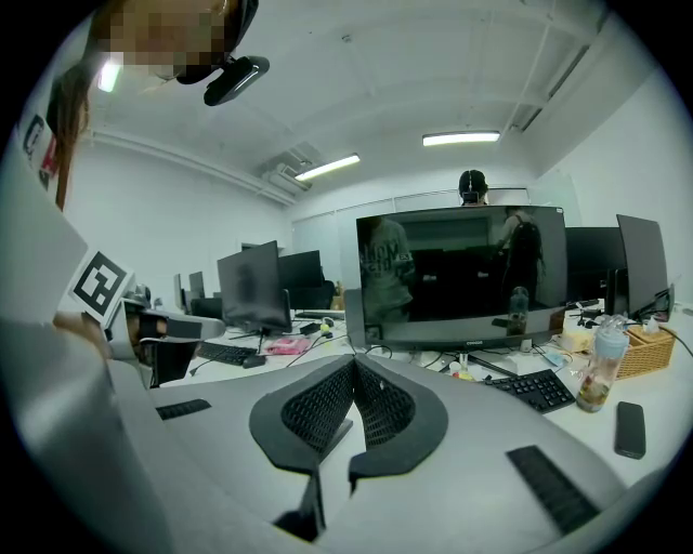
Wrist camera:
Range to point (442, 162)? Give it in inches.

98.1 inches

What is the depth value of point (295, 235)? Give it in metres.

3.856 metres

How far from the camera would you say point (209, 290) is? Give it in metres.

2.259 metres

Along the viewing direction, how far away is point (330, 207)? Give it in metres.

3.434 metres

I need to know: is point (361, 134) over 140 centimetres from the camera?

yes

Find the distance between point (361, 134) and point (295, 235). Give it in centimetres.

265.9 centimetres

